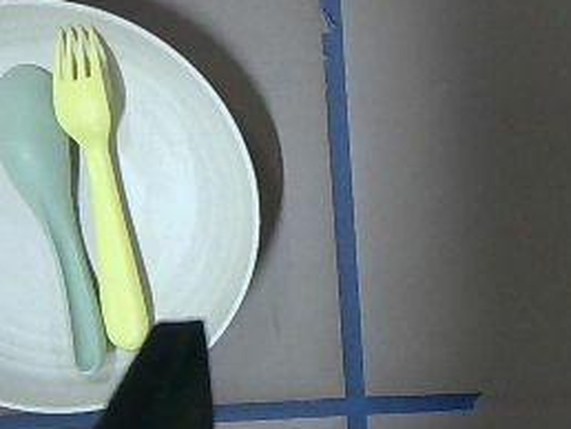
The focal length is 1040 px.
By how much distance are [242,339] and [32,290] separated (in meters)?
0.104

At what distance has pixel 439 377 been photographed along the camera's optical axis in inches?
20.57

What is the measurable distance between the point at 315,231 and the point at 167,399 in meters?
0.380

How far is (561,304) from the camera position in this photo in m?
0.502

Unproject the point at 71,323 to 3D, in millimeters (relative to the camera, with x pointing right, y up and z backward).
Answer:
(-100, -51, -524)

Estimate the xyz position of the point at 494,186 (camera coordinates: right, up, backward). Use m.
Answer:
(0.099, 0.013, -0.487)

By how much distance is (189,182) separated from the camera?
0.503m

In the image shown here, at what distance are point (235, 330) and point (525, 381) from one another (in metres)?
0.146

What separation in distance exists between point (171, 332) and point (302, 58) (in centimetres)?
34.8

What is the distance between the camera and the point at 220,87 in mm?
493

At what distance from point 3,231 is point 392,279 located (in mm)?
188

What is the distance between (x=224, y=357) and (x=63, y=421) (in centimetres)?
9.1

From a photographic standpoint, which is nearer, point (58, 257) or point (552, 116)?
point (552, 116)

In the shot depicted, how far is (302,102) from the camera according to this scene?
0.488 metres

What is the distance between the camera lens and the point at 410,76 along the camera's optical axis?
1.561 ft

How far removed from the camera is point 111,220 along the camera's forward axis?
0.499 meters

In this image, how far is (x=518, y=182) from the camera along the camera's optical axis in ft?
1.591

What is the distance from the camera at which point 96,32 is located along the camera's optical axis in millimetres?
475

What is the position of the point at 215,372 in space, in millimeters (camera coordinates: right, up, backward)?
(-33, -78, -540)
